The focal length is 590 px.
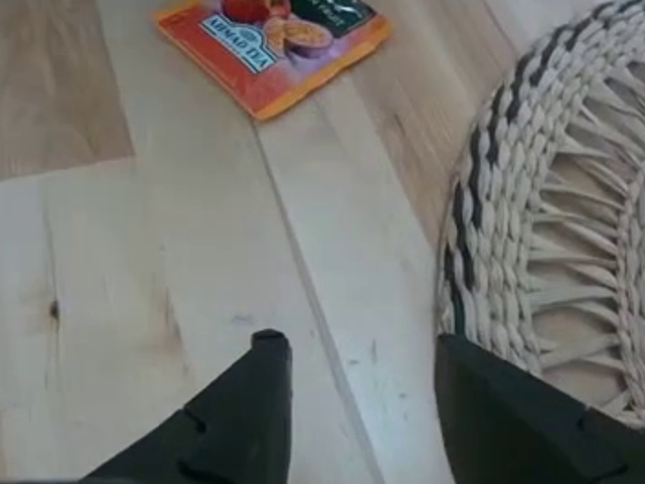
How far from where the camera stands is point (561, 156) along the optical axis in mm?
227

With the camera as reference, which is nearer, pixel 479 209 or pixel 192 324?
pixel 192 324

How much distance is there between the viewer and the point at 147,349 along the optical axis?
0.171 metres

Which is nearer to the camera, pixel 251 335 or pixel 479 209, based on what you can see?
pixel 251 335

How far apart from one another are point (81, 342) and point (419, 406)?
3.96 inches

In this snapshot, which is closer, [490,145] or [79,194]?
[79,194]

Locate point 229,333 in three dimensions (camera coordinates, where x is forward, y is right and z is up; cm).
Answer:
(17.7, -2.8, -2.7)

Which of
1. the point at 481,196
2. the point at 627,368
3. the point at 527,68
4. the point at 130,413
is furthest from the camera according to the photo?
the point at 527,68

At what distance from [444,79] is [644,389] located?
0.440ft

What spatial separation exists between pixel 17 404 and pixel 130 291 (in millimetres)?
44

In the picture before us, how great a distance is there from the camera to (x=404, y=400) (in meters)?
0.177

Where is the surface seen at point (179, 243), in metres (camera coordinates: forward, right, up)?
(0.188, -0.045, -0.001)

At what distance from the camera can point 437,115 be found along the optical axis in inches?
9.10

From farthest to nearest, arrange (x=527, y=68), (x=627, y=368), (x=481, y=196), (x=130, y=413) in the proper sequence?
(x=527, y=68)
(x=481, y=196)
(x=627, y=368)
(x=130, y=413)

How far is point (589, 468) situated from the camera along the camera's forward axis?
60 millimetres

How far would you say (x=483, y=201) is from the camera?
210 millimetres

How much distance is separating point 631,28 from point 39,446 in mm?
283

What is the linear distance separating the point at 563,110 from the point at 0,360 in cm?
21.7

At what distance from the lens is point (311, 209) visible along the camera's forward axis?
20.3 cm

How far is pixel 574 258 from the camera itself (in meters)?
0.204

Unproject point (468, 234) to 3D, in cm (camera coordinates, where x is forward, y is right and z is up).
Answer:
(20.3, 4.9, 0.2)

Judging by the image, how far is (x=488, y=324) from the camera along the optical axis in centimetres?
18.7

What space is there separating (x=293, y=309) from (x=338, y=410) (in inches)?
1.32
